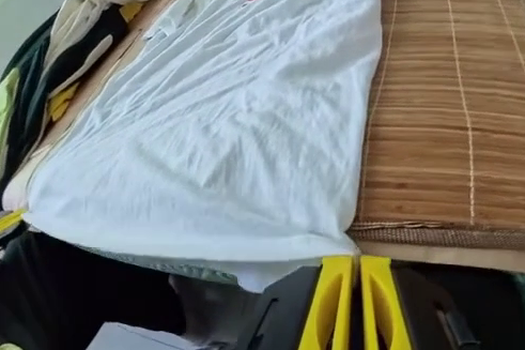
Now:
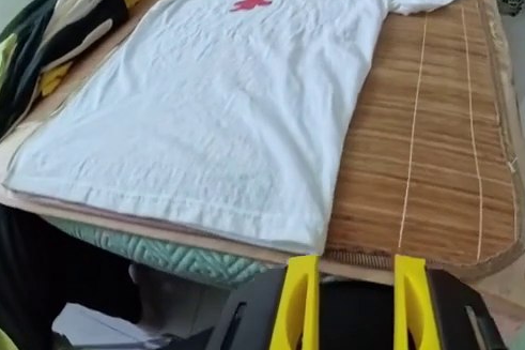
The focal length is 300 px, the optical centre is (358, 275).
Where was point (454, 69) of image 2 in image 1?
[488, 14]
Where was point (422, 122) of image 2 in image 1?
[469, 70]
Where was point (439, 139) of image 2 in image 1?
[494, 84]
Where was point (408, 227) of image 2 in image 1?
[481, 188]
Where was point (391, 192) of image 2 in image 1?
[451, 146]
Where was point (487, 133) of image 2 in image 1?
out of view
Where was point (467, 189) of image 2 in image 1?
out of view
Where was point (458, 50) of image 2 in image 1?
out of view
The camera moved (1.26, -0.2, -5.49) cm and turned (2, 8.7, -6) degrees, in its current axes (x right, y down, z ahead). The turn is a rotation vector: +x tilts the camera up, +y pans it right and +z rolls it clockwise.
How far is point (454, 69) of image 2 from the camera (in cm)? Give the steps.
Same point in image 1: (488, 14)
Lens distortion: too large to triangulate
Depth ≈ 33.6 cm
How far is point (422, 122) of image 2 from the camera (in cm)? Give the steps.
Same point in image 1: (469, 70)
Lens distortion: too large to triangulate
Depth ≈ 29.5 cm
